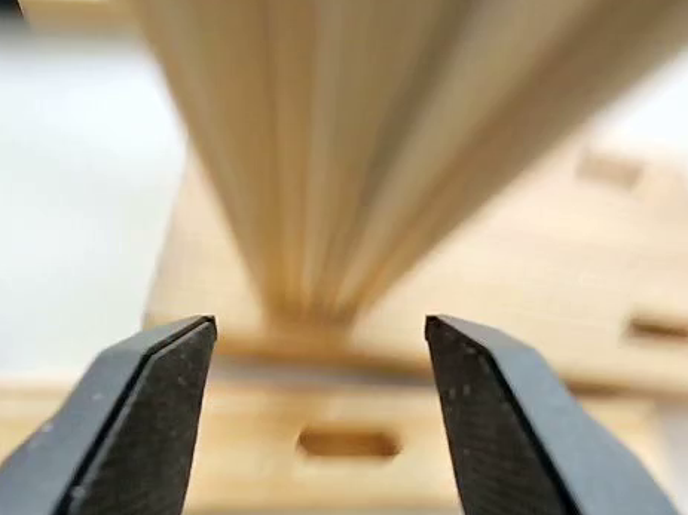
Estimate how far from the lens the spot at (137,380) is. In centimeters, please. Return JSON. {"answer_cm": 6.5}
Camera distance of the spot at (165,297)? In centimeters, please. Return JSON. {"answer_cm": 11.8}
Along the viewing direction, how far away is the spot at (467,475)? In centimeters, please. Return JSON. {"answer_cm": 7.4}
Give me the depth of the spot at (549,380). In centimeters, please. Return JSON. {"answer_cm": 6.5}
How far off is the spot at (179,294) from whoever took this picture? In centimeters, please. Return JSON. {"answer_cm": 11.8}
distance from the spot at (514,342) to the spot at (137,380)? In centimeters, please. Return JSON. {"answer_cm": 5.9}
